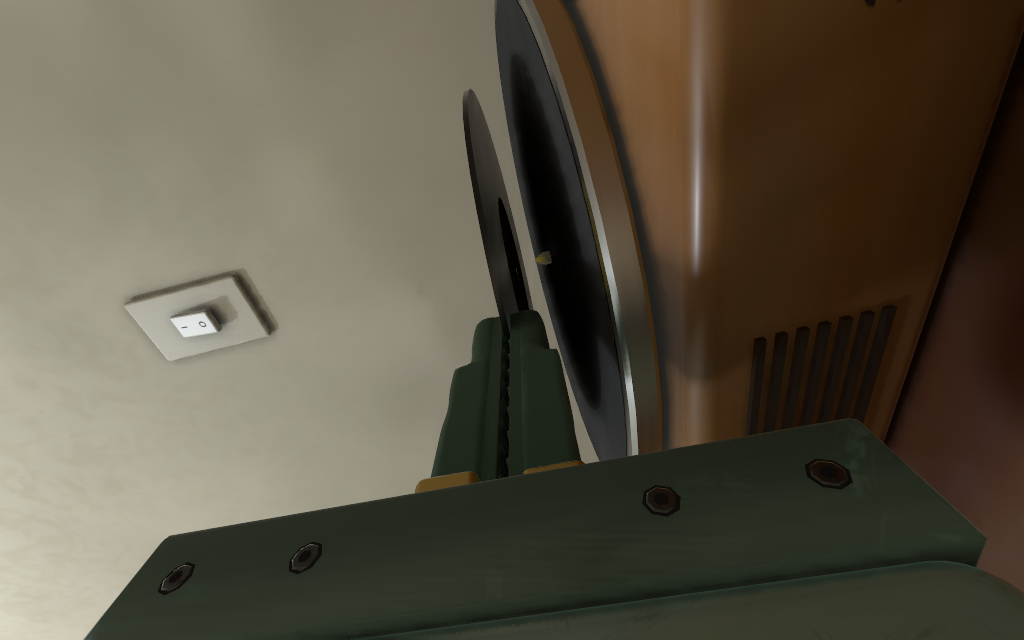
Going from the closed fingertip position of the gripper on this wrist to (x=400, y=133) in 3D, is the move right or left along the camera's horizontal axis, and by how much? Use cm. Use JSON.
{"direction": "left", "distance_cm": 10.0}

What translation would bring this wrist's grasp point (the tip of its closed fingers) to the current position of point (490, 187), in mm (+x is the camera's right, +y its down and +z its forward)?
(-9, -61, 23)

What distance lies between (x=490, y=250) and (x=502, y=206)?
0.091 metres

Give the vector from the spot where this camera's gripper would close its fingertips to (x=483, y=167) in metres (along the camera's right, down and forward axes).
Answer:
(-0.012, -0.066, 0.012)

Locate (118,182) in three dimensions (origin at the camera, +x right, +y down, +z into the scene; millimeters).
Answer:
(-346, -121, 373)

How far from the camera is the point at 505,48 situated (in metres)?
0.199

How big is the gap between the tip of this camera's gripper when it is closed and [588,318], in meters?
0.029

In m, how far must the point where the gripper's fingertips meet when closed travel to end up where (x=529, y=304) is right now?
0.120

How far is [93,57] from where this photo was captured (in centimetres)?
32.8

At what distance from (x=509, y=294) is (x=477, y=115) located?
85mm

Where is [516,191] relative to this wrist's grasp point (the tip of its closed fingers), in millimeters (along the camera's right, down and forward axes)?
(4, -133, 263)

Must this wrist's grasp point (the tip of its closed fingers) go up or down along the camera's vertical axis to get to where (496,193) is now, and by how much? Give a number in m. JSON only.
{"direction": "up", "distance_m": 0.066}

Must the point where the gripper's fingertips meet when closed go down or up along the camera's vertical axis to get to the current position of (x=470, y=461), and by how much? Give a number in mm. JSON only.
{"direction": "down", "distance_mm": 23}

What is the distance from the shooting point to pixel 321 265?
431mm

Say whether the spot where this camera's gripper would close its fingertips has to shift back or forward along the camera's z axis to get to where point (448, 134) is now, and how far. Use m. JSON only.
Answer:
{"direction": "forward", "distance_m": 0.231}

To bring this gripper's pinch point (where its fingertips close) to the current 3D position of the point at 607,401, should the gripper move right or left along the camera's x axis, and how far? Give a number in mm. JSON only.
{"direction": "right", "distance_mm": 36}

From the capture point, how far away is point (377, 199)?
40.5cm

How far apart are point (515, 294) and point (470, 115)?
0.073m

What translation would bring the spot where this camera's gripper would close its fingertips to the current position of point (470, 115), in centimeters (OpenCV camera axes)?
(-1.6, -8.2, 0.4)

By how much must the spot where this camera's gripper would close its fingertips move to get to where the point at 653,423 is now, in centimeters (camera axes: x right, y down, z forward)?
(4.3, 2.5, -2.2)
